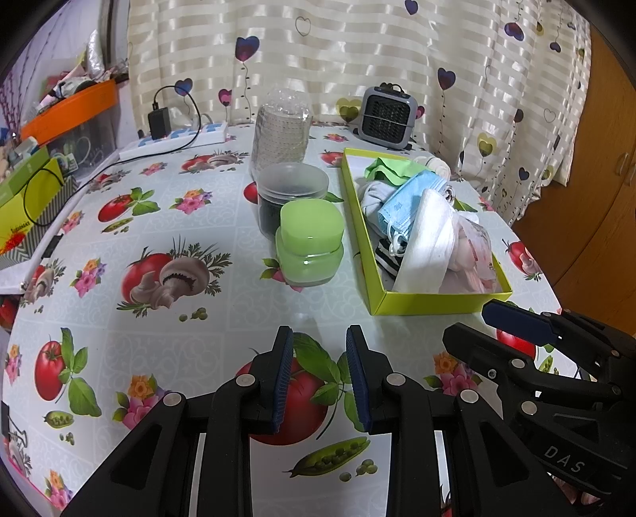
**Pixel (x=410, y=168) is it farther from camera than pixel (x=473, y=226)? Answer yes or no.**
Yes.

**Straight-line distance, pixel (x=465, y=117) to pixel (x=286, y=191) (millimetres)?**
576 millimetres.

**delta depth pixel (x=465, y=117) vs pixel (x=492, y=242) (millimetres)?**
156 millimetres.

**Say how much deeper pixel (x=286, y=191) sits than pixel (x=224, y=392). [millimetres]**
139 millimetres.

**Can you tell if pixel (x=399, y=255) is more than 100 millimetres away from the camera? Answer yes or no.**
Yes.

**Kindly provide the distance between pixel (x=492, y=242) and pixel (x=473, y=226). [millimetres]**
154 millimetres.

